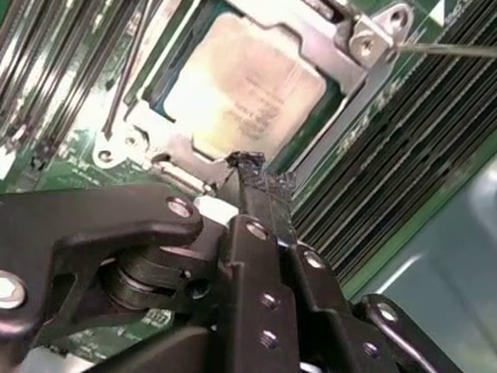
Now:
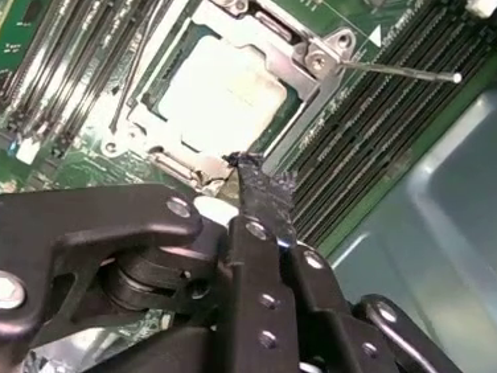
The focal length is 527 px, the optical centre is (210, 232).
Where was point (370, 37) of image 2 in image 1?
[431, 14]
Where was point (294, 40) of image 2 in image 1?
[335, 18]
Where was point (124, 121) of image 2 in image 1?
[121, 122]
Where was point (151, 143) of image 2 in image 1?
[155, 150]
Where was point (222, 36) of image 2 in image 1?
[245, 13]
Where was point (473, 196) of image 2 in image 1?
out of view
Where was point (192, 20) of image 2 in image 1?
out of view
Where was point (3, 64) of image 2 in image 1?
out of view
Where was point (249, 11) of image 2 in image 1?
out of view
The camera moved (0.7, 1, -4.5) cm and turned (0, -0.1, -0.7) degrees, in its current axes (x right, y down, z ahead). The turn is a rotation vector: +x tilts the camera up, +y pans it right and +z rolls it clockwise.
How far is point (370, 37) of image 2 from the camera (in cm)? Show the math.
In image 1: (431, 14)
Lens distortion: small
Without the rotation = (431, 14) rotated by (0, 0.1, 0.7) degrees = (435, 17)
Parallax in x = 435 - 370 = 65 px
Pixels from centre = 435 - 210 = 225 px
Depth = (focal length * move right - pixels from centre * move ahead) / parallax = (527 * 0.7 - 225 * (-4.5)) / 65 = (368.9 - (-1012.5)) / 65 = 1381.4 / 65 = 21.3 cm
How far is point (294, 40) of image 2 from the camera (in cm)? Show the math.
In image 1: (335, 18)
Lens distortion: small
Without the rotation = (335, 18) rotated by (0, 0.1, 0.7) degrees = (339, 19)
Parallax in x = 339 - 294 = 45 px
Pixels from centre = 339 - 210 = 129 px
Depth = (focal length * move right - pixels from centre * move ahead) / parallax = (527 * 0.7 - 129 * (-4.5)) / 45 = (368.9 - (-580.5)) / 45 = 949.4 / 45 = 21.1 cm
